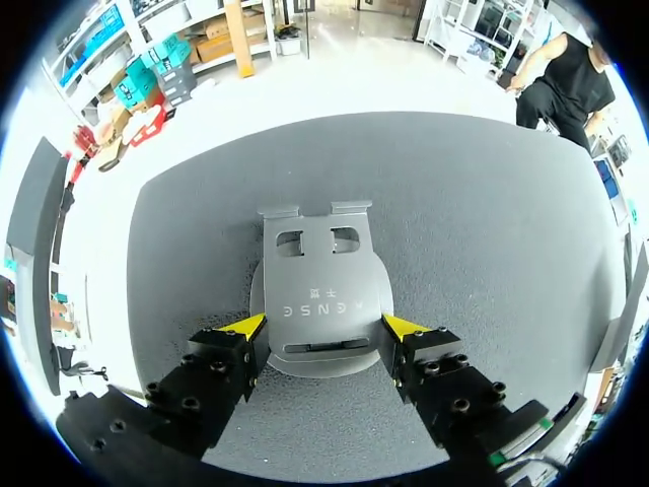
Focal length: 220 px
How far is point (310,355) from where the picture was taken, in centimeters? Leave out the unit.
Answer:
9
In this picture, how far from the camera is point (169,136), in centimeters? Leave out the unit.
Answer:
116
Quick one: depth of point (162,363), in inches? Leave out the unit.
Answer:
4
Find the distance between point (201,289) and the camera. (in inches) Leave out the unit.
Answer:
5
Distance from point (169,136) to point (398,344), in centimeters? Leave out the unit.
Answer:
182
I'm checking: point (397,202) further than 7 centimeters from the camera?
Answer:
Yes.
